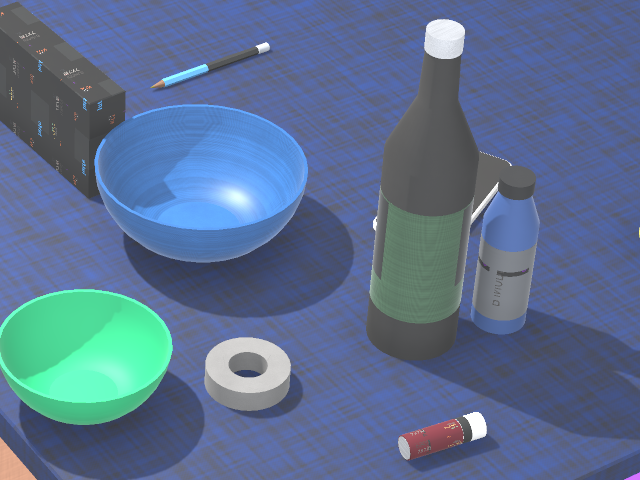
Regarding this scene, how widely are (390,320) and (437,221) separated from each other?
11.2cm

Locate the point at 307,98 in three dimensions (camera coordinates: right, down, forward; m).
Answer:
(-0.012, -0.133, 2.406)

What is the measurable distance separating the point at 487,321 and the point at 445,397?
9.6 cm

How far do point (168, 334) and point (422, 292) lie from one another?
0.209 meters

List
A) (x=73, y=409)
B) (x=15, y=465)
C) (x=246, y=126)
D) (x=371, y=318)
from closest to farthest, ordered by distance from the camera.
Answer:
(x=73, y=409)
(x=371, y=318)
(x=246, y=126)
(x=15, y=465)

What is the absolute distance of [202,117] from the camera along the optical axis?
226.5 centimetres

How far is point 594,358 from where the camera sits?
6.990 feet

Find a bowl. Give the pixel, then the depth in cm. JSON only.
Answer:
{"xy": [200, 180], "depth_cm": 227.1}

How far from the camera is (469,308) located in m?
2.172

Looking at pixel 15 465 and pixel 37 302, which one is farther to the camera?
pixel 15 465

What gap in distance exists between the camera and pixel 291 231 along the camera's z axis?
2241mm

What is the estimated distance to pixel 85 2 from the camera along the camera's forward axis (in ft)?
8.244

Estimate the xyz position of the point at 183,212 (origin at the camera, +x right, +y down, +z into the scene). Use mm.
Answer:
(-120, -24, 2246)

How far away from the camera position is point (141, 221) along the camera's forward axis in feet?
6.985

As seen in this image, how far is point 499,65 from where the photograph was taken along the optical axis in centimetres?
247.3

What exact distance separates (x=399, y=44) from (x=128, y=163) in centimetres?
37.0

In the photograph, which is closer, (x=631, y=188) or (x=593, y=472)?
(x=593, y=472)

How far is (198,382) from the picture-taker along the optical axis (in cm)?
207.3
